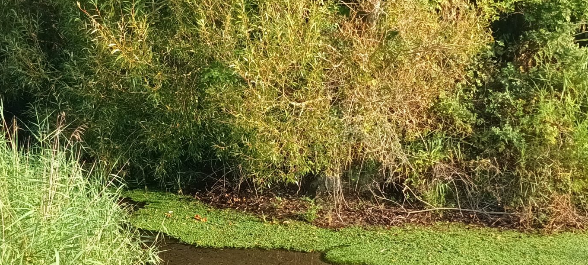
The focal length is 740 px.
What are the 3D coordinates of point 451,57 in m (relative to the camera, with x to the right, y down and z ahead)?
(1.61, -0.77, 7.94)

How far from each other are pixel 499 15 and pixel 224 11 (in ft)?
10.8

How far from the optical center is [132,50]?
8004 millimetres

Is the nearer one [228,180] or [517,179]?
[517,179]

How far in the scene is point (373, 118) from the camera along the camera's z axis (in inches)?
307

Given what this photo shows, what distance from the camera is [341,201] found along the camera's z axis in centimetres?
842

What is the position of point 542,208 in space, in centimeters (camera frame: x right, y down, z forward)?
(255, 78, 800)

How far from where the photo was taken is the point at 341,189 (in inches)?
331

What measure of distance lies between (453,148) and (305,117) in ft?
5.82

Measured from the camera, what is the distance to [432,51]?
7720 mm

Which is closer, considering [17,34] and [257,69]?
[257,69]

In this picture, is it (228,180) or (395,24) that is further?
(228,180)

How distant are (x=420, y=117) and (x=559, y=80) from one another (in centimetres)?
146

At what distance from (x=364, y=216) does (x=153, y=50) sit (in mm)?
3000

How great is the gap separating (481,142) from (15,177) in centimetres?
515

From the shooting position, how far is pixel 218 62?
7.65 m

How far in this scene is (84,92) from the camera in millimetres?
8497

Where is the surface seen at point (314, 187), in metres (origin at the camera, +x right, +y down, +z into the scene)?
(0.24, 0.65, 8.83)

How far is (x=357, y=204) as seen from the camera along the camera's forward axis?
8.62 meters

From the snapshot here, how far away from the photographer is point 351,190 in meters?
8.76

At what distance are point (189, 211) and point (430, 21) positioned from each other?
344cm
